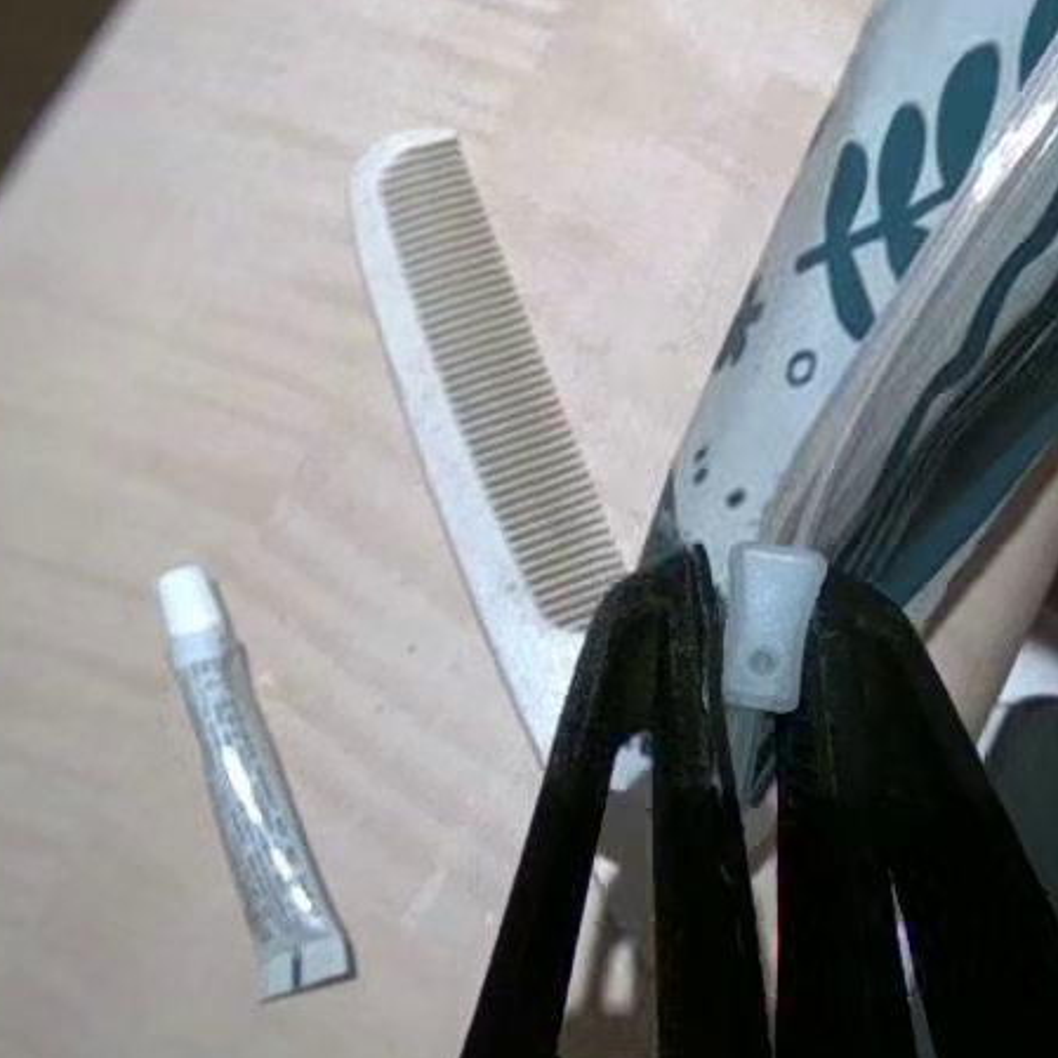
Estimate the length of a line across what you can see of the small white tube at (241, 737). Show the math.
Actual size ≈ 7.3 cm
Edges: (196, 567), (308, 988)
Size in pixels = √((308 − 196)² + (988 − 567)²) = 436 px
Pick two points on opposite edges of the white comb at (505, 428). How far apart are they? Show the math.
Actual size ≈ 2.7 cm
Edges: (422, 463), (561, 406)
Size in pixels = √((561 − 422)² + (463 − 406)²) = 150 px
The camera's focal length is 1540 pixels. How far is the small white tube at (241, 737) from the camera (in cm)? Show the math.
Depth = focal length × actual size / size in pixels = 1540 × 7.3 / 436 = 25.8 cm
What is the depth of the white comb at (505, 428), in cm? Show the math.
Depth = focal length × actual size / size in pixels = 1540 × 2.7 / 150 = 27.7 cm
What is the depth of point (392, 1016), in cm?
25.2
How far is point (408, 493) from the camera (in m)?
0.27
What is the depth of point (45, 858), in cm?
25.7
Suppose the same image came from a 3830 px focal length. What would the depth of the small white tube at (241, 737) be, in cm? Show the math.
Depth = focal length × actual size / size in pixels = 3830 × 7.3 / 436 = 64.1 cm
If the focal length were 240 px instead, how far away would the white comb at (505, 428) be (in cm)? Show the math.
Depth = focal length × actual size / size in pixels = 240 × 2.7 / 150 = 4.3 cm
